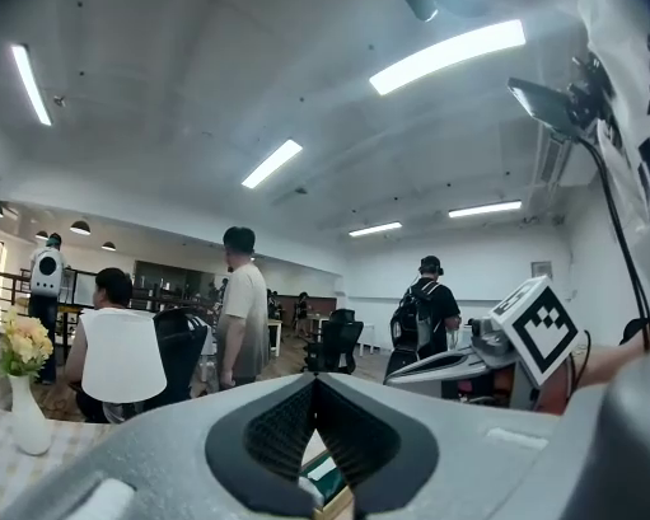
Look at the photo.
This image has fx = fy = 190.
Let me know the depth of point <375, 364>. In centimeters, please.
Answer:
Around 363.8 centimeters.
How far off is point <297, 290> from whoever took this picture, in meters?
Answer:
Depth: 5.637 meters.
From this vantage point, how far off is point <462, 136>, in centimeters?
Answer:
I'd estimate 213.5 centimeters.
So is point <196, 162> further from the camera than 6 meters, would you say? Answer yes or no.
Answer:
No.
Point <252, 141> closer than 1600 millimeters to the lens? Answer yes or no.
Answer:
No.
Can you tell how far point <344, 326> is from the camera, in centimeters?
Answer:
Depth: 198.9 centimeters.
